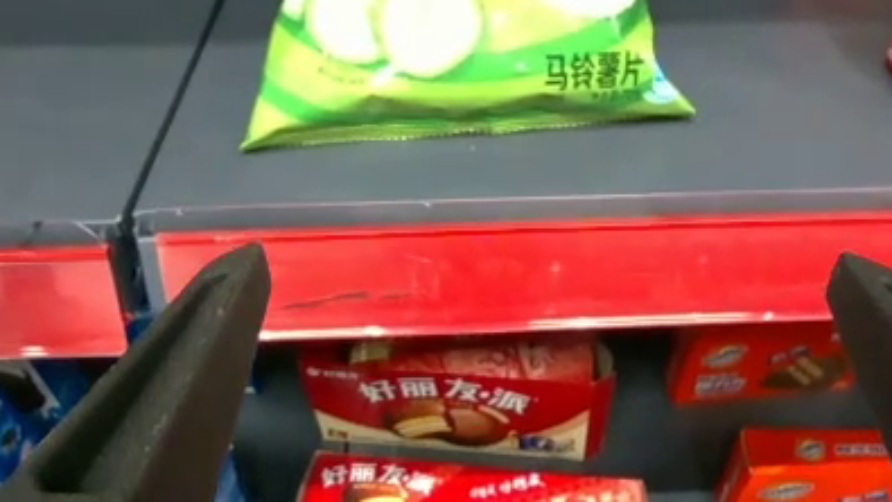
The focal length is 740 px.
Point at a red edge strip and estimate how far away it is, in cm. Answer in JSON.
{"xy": [543, 274], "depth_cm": 27.0}
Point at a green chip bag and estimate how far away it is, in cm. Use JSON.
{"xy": [464, 23], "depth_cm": 26.4}
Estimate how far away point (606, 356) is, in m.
0.61
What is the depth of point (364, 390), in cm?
62.6
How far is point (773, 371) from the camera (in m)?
0.68
